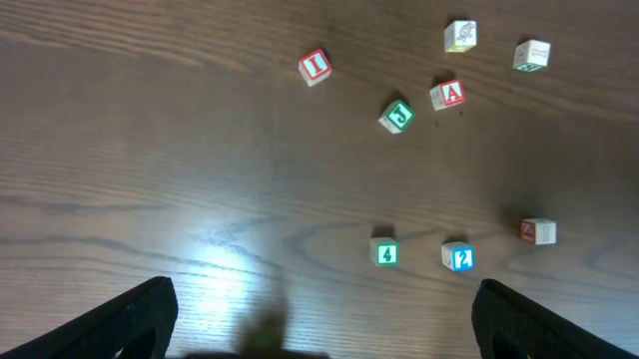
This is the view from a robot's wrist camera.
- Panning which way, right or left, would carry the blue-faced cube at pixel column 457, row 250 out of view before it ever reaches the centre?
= left
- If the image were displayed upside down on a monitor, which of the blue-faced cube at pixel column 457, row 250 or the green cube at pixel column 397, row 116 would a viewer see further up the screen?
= the blue-faced cube
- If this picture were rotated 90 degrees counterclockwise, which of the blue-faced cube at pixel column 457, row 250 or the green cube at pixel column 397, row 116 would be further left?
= the green cube
